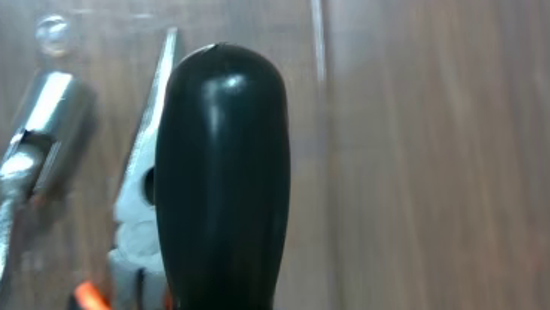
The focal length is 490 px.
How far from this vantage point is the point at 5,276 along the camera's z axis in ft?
0.422

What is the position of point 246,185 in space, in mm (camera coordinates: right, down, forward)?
(-5, 5, 74)

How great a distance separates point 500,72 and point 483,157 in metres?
0.031

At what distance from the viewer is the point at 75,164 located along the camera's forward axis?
0.443ft

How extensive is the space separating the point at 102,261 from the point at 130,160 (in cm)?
3.1

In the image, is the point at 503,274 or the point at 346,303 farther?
the point at 503,274

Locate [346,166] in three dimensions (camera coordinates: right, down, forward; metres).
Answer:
(0.023, 0.004, 0.164)

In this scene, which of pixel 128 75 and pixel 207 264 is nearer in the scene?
pixel 207 264

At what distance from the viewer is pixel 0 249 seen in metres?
0.120

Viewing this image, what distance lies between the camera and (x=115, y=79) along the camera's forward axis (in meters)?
0.140

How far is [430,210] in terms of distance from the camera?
0.571 ft

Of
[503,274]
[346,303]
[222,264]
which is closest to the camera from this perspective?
[222,264]

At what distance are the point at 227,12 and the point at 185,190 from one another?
90 millimetres

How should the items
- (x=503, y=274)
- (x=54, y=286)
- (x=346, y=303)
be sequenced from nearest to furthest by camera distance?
(x=54, y=286)
(x=346, y=303)
(x=503, y=274)

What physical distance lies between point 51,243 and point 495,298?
0.154m

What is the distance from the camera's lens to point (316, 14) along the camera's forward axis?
0.528 ft

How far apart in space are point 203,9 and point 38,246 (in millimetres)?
87

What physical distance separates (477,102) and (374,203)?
5.4cm

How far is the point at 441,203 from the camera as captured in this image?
0.176m

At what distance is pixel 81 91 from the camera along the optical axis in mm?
132

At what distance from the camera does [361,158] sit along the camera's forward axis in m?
0.165

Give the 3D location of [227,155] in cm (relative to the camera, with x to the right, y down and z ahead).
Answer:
(-0.7, 0.0, 7.3)

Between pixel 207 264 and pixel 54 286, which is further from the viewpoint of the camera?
pixel 54 286
